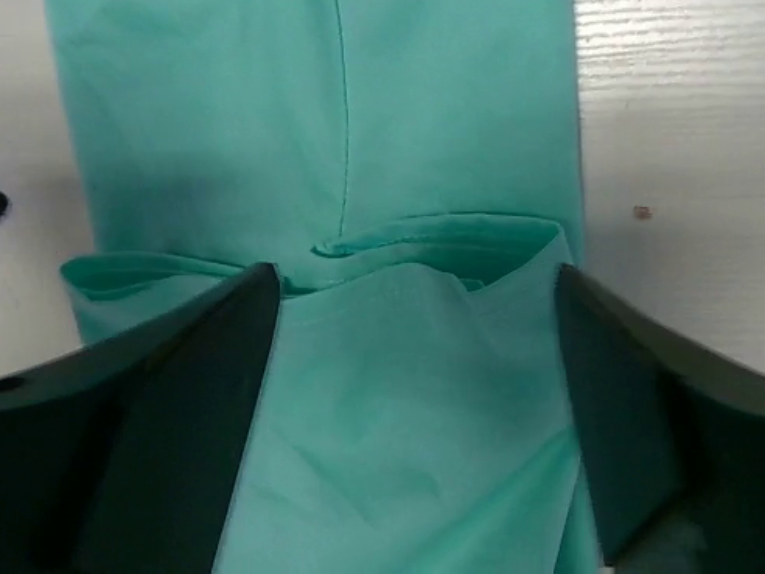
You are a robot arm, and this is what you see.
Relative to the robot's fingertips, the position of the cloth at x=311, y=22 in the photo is higher.
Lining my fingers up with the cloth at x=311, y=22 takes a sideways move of 46 mm left.
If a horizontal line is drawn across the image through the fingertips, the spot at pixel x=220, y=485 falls below it.
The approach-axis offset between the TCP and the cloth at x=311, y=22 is 128 mm.
